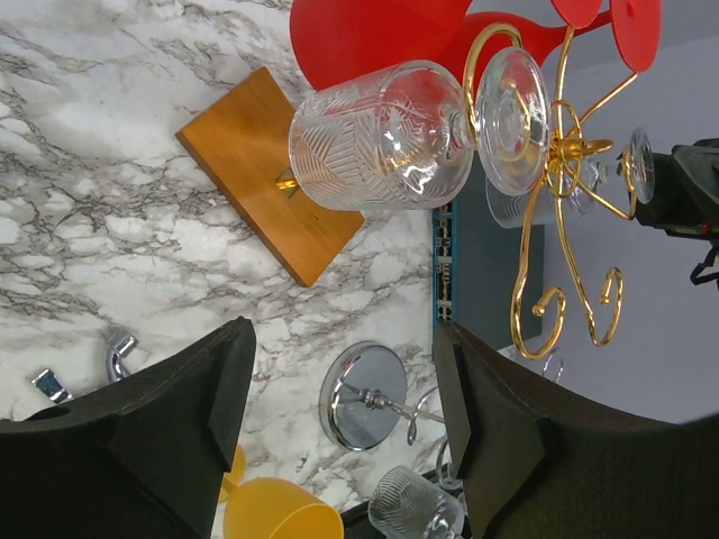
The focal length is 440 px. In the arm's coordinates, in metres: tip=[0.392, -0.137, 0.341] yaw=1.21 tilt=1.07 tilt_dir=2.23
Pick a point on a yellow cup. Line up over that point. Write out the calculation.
Yellow cup: pixel (267, 508)
Spot straight below the gripper: (101, 289)
Error right in the picture ≈ 0.082 m
Error up in the picture ≈ -0.171 m
Picture right, in the arm's axes = (cos(yaw), sin(yaw)) = (cos(1.21), sin(1.21)) = (0.353, 0.936)
Picture up, in the arm's axes = (-sin(yaw), cos(yaw)) = (-0.936, 0.353)
Move = error right × picture right + error up × picture up = 0.082 × (0.353, 0.936) + (-0.171) × (-0.936, 0.353) = (0.189, 0.016) m
Goal = tip + move = (0.392, -0.137) + (0.189, 0.016) = (0.581, -0.121) m
Length of the move = √(0.189² + 0.016²) = 0.190 m
Lined up before moving (within 0.02 m)? 0.190 ≥ 0.02, so no
